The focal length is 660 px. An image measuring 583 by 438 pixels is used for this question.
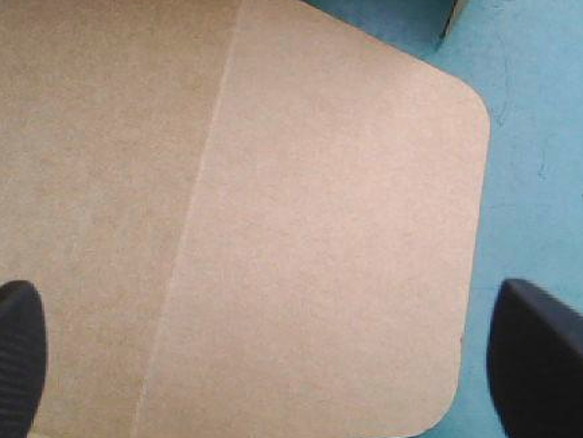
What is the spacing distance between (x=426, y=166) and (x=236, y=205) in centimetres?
6.8

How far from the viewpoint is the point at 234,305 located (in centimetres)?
22.5

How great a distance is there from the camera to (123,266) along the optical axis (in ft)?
0.745

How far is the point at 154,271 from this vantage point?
0.227 meters

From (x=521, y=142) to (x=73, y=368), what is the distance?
171 mm

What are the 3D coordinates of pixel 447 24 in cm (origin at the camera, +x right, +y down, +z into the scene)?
(5.9, -7.3, 24.8)

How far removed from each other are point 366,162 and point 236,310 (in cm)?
6.9

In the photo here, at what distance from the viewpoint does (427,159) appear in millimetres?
238

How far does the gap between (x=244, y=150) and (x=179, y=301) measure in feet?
0.188

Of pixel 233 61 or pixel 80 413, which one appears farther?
pixel 233 61

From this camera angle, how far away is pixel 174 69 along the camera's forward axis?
0.800ft

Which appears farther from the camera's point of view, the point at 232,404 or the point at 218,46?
the point at 218,46

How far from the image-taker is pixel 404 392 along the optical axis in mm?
220

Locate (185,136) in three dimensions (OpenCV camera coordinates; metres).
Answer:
(-0.039, -0.030, 0.238)

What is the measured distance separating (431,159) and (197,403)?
0.374 ft

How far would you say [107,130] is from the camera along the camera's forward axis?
23.8 cm

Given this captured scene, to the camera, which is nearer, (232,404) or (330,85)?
(232,404)

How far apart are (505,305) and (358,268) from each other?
112 millimetres

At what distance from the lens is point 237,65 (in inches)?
9.63

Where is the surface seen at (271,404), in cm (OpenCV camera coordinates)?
(-0.7, 5.8, 21.8)

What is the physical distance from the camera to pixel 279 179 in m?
0.235
